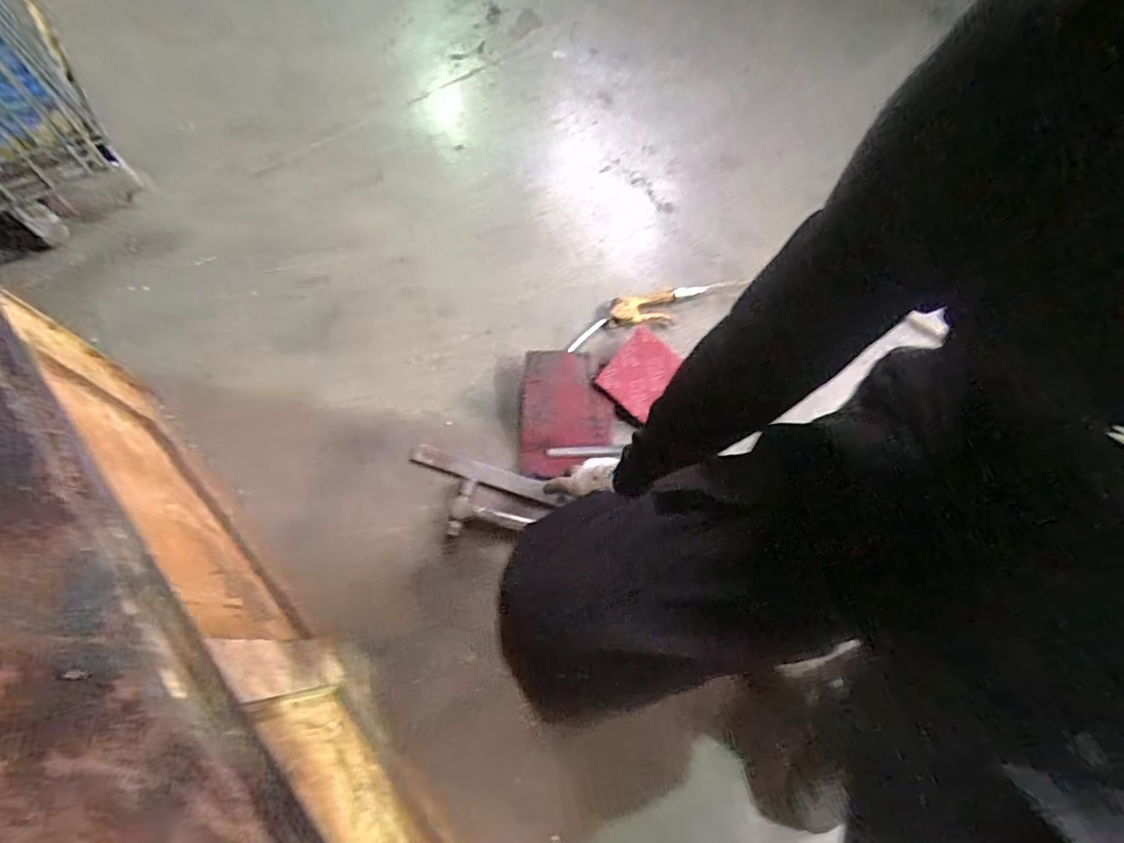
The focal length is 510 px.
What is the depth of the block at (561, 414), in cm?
86.7
